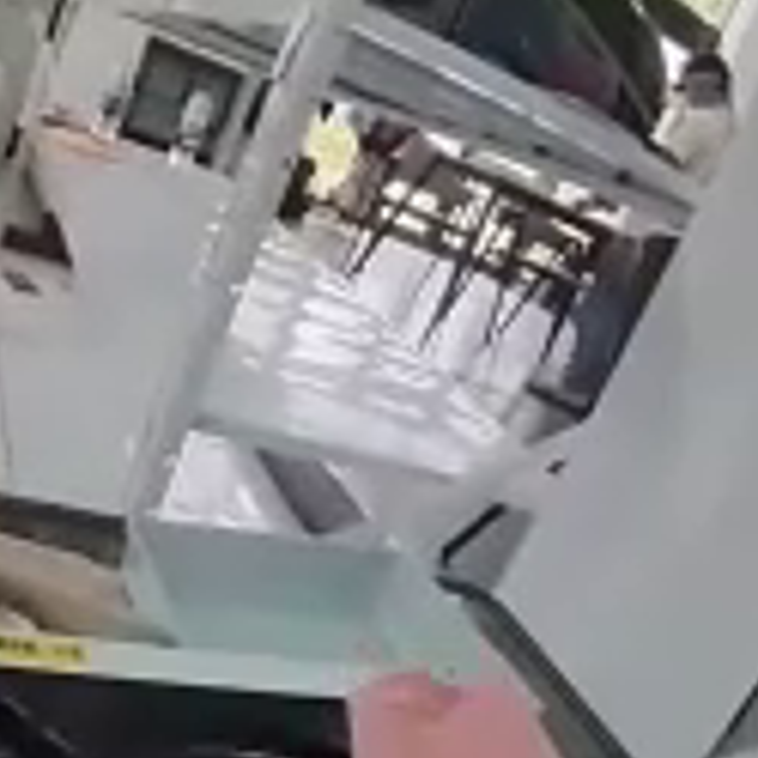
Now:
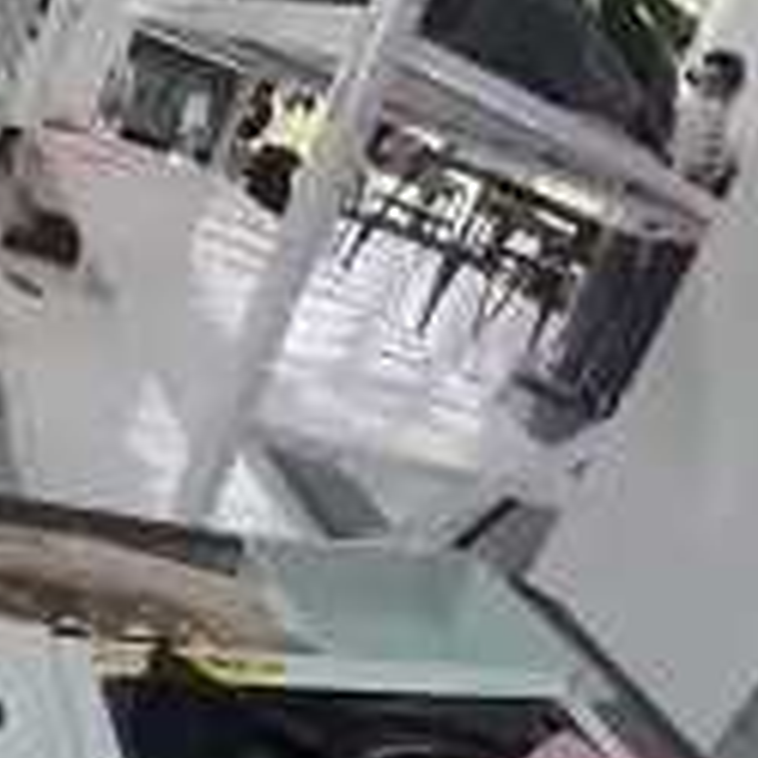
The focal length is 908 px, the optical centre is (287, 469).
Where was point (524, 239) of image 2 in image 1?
[541, 250]
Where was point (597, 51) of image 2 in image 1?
[574, 29]
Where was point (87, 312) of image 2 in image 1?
[77, 310]
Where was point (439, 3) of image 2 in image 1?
out of view
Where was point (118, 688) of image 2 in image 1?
out of view
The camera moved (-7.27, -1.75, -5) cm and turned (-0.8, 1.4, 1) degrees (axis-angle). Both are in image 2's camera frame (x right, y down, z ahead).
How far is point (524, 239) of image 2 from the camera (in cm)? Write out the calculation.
Same point in image 1: (541, 250)
Lens distortion: too large to triangulate
Depth by eye: about 414.9 cm
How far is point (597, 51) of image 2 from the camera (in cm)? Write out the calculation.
Same point in image 1: (574, 29)
Lens distortion: too large to triangulate
Depth by eye: about 95.0 cm
